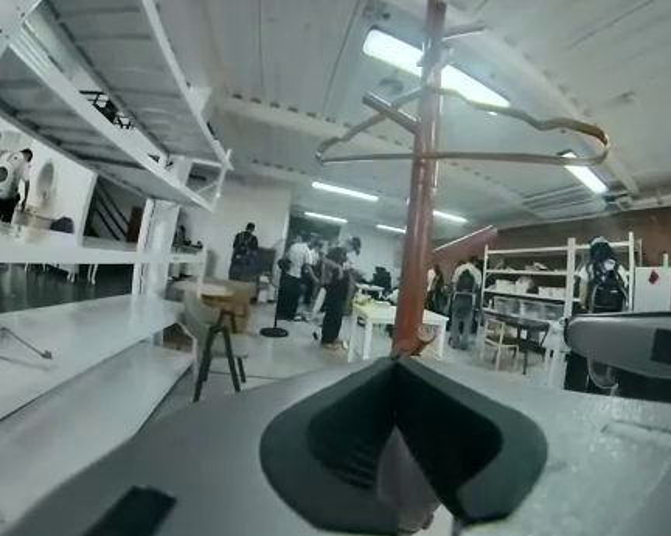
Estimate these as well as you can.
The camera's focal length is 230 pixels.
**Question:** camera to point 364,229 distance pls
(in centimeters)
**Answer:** about 547.5 cm

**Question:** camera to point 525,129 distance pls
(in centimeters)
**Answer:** about 177.9 cm

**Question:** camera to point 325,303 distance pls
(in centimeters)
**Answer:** about 327.2 cm

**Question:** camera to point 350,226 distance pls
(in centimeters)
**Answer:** about 546.4 cm

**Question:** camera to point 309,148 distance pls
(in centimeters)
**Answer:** about 360.3 cm

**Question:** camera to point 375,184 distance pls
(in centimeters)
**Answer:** about 460.5 cm

